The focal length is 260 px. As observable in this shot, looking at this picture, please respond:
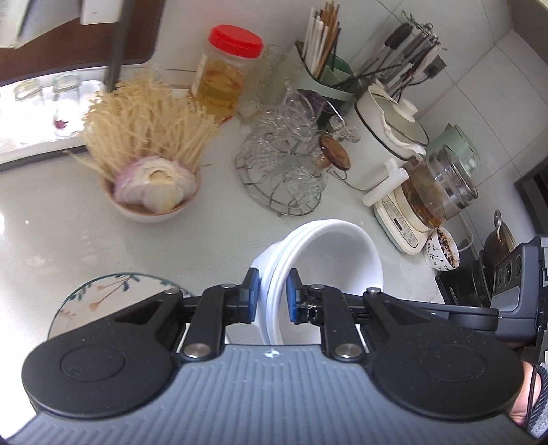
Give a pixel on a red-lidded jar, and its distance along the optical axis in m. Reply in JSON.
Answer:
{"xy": [223, 75], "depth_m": 0.369}

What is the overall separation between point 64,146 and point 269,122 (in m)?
0.296

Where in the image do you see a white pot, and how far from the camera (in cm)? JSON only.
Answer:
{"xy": [384, 144], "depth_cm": 45.1}

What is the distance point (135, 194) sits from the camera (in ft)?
0.730

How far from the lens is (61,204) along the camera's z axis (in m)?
0.243

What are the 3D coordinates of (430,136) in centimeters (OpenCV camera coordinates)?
(71.2, -36.0, 96.8)

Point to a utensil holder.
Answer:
(329,75)

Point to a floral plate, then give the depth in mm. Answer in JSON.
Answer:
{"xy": [103, 294], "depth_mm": 198}

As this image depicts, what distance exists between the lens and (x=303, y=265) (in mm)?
213

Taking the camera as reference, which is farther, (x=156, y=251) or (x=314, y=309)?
(x=156, y=251)

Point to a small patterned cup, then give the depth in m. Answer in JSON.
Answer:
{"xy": [442, 253], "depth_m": 0.518}

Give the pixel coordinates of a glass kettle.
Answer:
(435, 192)

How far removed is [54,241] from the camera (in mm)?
220

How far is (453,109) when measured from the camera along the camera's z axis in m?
0.846

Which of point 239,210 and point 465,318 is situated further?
point 239,210

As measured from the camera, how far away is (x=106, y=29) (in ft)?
0.683

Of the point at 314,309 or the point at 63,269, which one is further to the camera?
the point at 63,269

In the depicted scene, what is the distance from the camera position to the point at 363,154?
48.6 cm

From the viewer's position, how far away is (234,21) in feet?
1.172

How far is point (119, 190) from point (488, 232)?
122.3 centimetres

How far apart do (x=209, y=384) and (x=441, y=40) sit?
94.8 centimetres

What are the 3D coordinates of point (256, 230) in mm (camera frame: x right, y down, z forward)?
(-25, 23, 376)

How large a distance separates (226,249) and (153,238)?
97mm
